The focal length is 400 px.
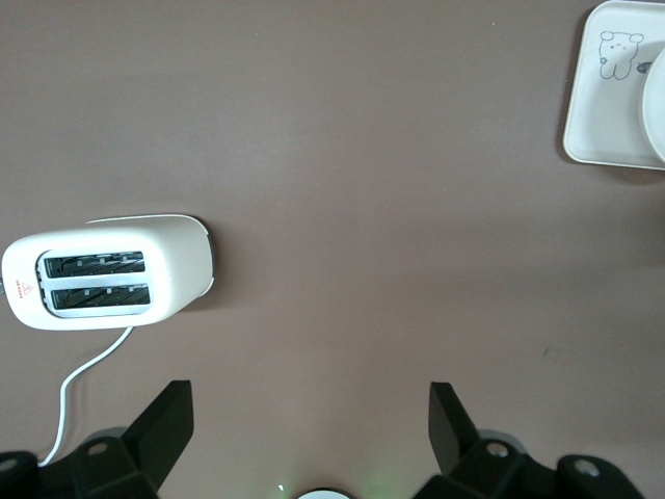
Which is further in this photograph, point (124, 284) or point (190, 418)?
point (124, 284)

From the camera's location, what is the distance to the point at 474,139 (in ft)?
1.987

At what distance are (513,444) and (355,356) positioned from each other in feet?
1.044

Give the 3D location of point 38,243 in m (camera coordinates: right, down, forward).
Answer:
(-0.368, -0.013, 0.495)

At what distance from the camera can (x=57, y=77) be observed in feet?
2.006

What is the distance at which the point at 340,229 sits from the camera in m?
0.638

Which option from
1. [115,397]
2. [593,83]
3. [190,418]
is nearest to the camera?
[190,418]

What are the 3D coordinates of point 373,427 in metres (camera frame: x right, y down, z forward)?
(0.066, 0.302, 0.697)

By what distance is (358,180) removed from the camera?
0.623 m

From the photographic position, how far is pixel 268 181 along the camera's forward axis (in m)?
0.628

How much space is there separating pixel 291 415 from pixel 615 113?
2.288ft

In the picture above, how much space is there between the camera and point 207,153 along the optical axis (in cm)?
62.4

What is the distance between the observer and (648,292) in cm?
63.4

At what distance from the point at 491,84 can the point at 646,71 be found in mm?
217

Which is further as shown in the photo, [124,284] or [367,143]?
[367,143]

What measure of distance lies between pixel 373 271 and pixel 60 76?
0.569 meters

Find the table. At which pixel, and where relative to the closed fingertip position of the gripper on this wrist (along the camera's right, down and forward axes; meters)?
(308, 417), offset (-0.038, 0.222, 0.534)

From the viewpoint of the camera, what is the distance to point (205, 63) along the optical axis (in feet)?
1.970
